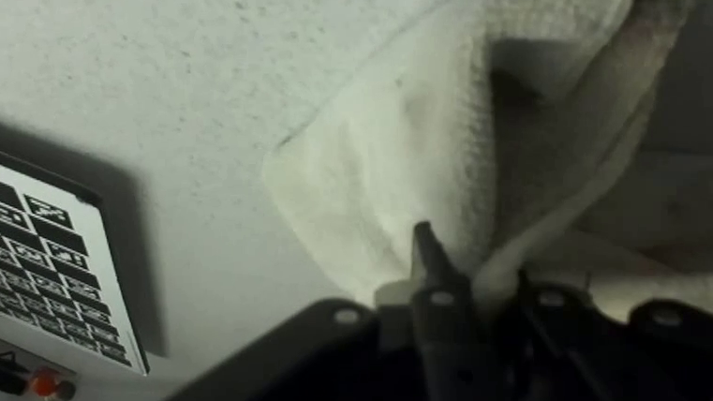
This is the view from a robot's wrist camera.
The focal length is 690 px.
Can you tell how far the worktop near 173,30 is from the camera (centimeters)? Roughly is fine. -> 21
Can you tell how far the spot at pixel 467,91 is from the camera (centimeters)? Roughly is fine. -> 14
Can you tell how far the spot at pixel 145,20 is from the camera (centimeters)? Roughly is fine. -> 21
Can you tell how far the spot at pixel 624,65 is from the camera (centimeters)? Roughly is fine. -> 15
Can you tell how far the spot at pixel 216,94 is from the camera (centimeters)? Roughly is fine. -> 24
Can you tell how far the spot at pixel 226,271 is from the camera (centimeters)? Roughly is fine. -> 40
